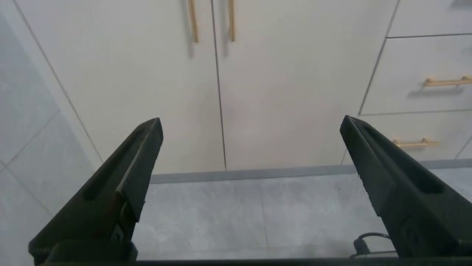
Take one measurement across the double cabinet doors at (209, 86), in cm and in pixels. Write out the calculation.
Physical size ≈ 78.3 cm
Edges: (62, 86), (367, 86)
Size in pixels = 367 - 62 = 305 px
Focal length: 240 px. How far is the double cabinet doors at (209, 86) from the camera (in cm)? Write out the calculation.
Distance = focal length * physical size / size in pixels = 240 * 78.3 / 305 = 61.6 cm
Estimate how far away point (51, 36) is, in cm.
52.0
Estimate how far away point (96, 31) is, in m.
0.513
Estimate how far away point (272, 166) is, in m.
0.810
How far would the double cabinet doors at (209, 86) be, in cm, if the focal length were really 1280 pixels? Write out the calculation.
Distance = focal length * physical size / size in pixels = 1280 * 78.3 / 305 = 328.6 cm
